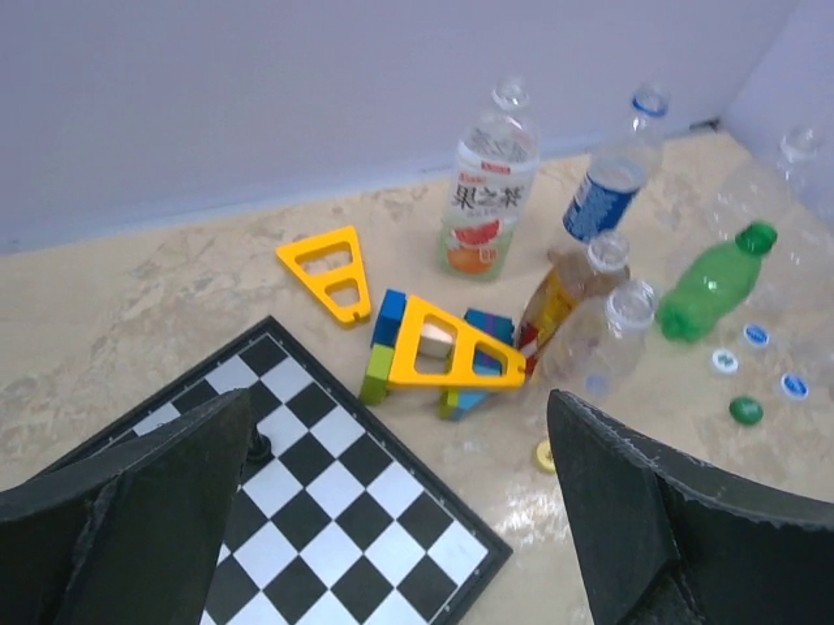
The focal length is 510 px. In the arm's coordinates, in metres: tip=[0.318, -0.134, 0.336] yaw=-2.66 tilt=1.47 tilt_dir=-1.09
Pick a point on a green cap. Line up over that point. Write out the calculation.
Green cap: pixel (757, 237)
Where the gripper would land: (377, 574)
Offset right in the image: about 0.328 m
Offset up in the image: about 0.258 m
Image right, in the arm's axes = (cos(yaw), sin(yaw)) = (cos(-2.66), sin(-2.66)) = (-0.886, -0.463)
Image up, in the arm's axes = (-sin(yaw), cos(yaw)) = (0.463, -0.886)
Move = offset right * image right + offset up * image up = 0.328 * (-0.886, -0.463) + 0.258 * (0.463, -0.886) = (-0.171, -0.380) m
Target = tip + move = (0.318, -0.134) + (-0.171, -0.380) = (0.147, -0.514) m
Distance to move = sqrt((-0.171)^2 + (-0.380)^2) = 0.417 m
Lined up to begin with (within 0.02 m)? 0.417 >= 0.02, so no
